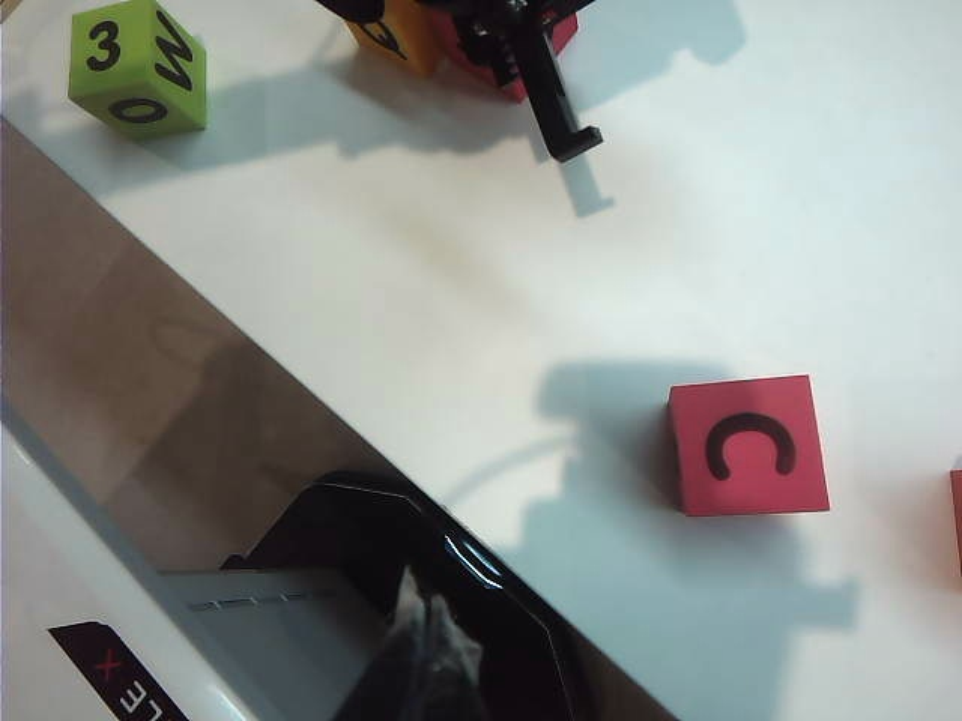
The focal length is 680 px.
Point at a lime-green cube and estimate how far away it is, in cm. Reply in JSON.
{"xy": [139, 66], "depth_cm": 35.8}
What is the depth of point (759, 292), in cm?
31.9
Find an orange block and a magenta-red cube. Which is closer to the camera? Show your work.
Orange block: at (402, 36), depth ≈ 34.3 cm
Magenta-red cube: at (746, 434), depth ≈ 26.1 cm
Compare the depths: 26.1 < 34.3
Closer: magenta-red cube
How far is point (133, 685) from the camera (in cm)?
35.4
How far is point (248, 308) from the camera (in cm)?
37.6
